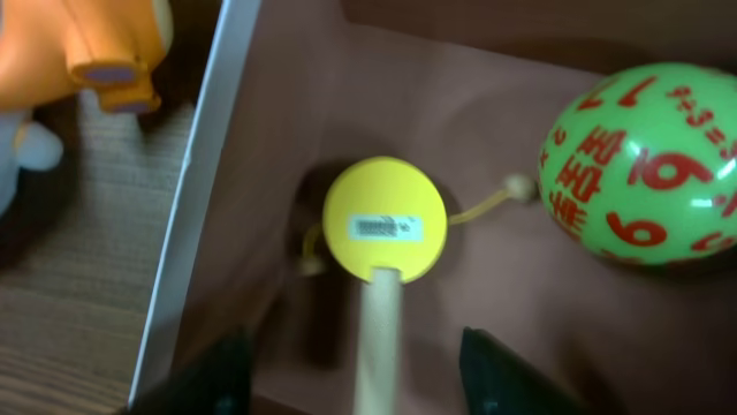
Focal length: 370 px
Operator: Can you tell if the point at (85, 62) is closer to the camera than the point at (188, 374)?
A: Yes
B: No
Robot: B
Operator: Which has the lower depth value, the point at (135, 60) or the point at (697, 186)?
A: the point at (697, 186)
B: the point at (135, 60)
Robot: A
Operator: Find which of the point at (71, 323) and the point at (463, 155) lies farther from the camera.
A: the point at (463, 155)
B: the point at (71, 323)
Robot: B
